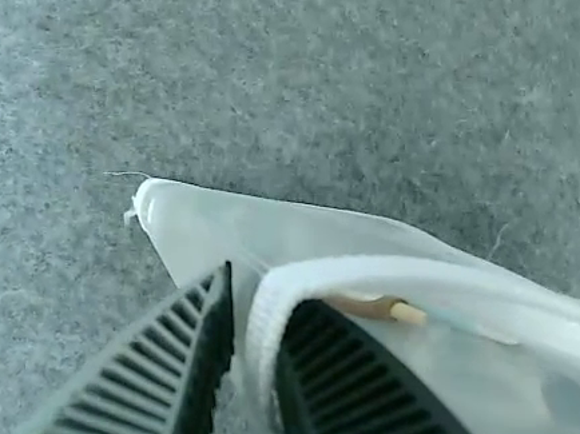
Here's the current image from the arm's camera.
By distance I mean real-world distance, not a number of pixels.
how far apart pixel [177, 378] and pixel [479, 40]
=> Roughly 308mm.
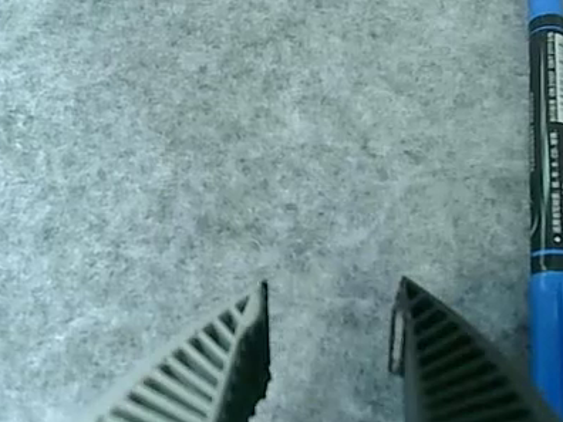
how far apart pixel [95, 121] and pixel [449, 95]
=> Roughly 103mm.
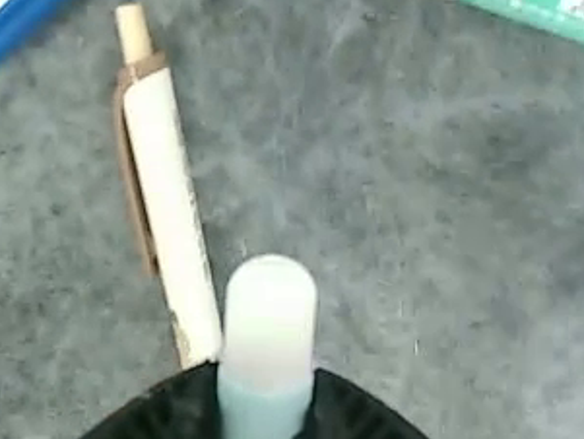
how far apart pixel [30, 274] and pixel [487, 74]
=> Roughly 113mm.
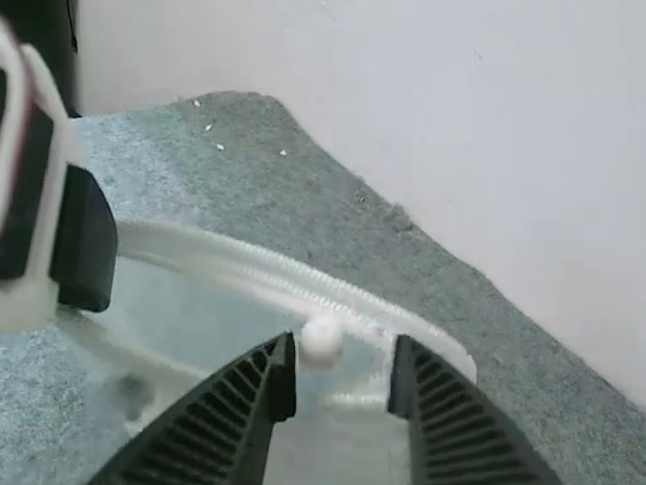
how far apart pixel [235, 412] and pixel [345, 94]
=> Roughly 488mm.
